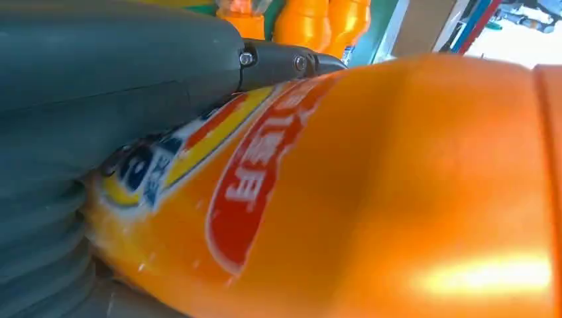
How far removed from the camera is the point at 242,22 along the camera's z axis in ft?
0.935

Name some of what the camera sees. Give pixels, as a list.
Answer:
- bottle (371, 199)
